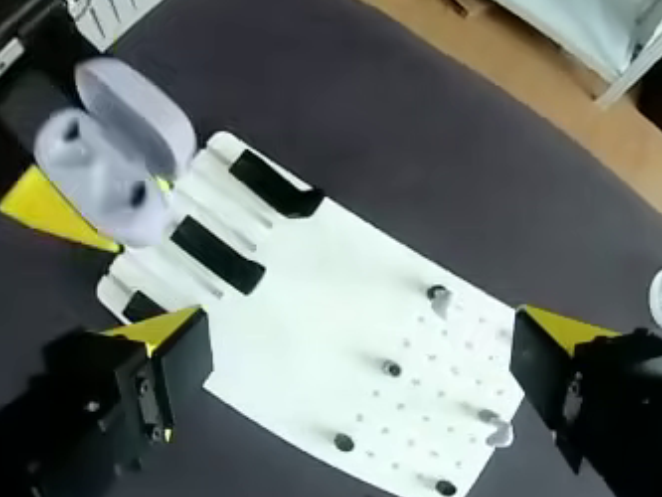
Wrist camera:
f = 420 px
Query: Distance of the board at pixel (340, 323) from the lens? Tell me briefly.
Result: Maybe 27.7 cm.
Query: I'd like the distance from the camera to the case at pixel (114, 152). Answer in a sentence.
Result: The case at pixel (114, 152) sits about 10.3 cm away.
Query: Who is nearer to the camera, the point at (458, 402) or the point at (625, 152)? Answer in a sentence.
Result: The point at (458, 402) is closer to the camera.
Query: How far into the scene is the point at (499, 295), counting from the camera? Tell me briefly.
Result: Maybe 29.5 cm.
Query: Find the difference in distance from the camera, the point at (490, 116) versus the point at (370, 348). Answer in a sentence.
Result: My estimate is 5.3 cm.
Query: Let me check the distance from the board at pixel (340, 323) to the case at pixel (114, 152). Tell me briefly.
Result: Close to 20.0 cm.
